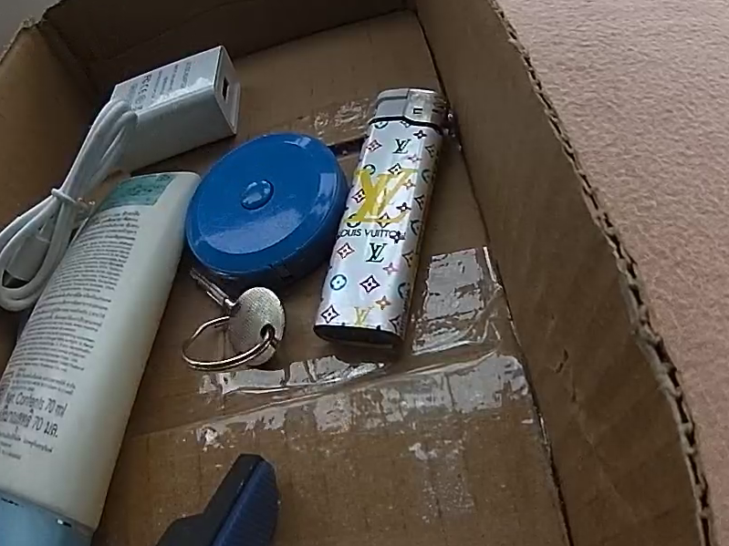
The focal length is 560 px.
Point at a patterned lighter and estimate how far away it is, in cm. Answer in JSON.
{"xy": [378, 223], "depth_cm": 15.3}
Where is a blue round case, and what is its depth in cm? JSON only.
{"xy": [264, 211], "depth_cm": 15.8}
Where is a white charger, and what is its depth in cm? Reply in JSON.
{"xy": [179, 93], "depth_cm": 18.1}
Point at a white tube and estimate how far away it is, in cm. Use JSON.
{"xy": [82, 342], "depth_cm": 13.2}
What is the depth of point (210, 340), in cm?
15.6
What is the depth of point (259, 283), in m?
0.156
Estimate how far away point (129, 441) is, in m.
0.145
